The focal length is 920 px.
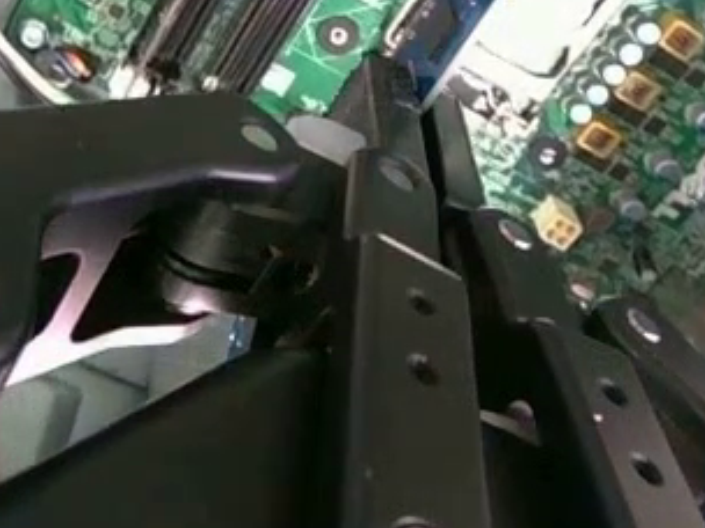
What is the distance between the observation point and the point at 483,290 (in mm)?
115

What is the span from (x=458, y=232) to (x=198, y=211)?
4.0cm

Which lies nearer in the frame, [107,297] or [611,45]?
[107,297]

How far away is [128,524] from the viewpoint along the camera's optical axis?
0.216ft

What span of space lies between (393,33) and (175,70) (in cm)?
6.1

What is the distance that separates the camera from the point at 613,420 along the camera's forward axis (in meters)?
0.090

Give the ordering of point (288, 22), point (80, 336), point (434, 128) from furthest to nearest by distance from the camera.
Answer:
1. point (288, 22)
2. point (434, 128)
3. point (80, 336)

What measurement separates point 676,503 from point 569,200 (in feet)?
0.703

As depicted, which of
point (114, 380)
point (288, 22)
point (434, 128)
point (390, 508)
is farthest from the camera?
point (114, 380)

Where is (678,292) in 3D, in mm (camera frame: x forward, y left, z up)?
(314, -110, -9)

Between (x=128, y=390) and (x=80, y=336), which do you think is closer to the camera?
(x=80, y=336)

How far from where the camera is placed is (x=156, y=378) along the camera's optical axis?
0.331 metres

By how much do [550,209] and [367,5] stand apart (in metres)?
0.087

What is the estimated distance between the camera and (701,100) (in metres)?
0.272

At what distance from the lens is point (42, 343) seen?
3.69 inches

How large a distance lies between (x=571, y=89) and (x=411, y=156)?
148 mm

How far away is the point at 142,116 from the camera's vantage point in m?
0.105

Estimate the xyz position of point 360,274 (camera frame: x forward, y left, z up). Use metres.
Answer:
(0.093, -0.001, -0.001)

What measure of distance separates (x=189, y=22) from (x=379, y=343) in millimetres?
181

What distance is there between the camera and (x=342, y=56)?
0.259 m

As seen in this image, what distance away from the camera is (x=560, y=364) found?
0.096 metres

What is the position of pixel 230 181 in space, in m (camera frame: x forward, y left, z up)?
(0.105, 0.014, 0.010)

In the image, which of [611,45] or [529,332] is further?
[611,45]
